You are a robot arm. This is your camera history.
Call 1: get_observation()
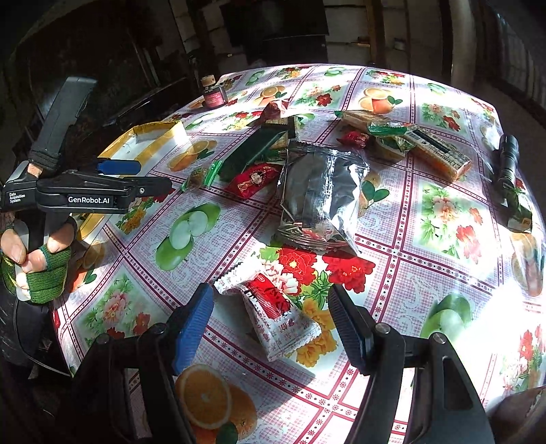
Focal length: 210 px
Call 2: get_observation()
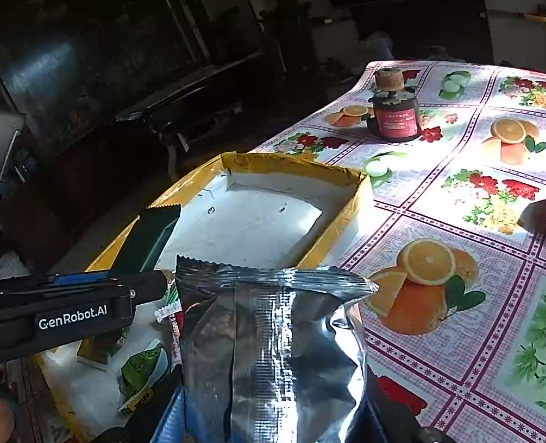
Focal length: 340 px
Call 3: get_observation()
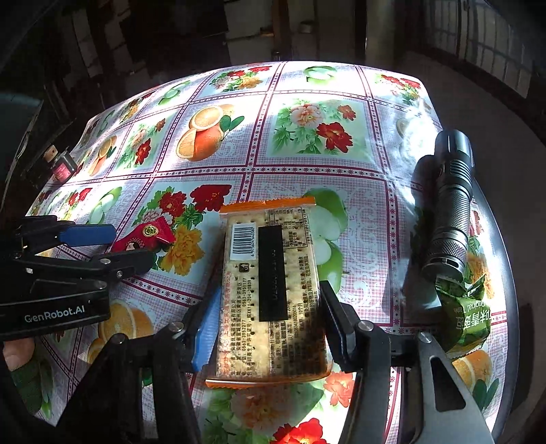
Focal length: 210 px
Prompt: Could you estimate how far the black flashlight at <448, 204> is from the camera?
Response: Somewhere near 4.5 in.

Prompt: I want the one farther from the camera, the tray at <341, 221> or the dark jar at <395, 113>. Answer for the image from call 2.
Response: Farther: the dark jar

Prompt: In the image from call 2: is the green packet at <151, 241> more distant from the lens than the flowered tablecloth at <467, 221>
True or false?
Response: false

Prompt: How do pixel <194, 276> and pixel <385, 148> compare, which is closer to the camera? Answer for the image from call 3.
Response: Pixel <194, 276> is the nearer one.

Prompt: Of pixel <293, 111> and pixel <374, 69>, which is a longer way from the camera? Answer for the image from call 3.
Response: Farther: pixel <374, 69>

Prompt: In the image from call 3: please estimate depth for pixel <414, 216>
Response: Depth: 5.6 in.

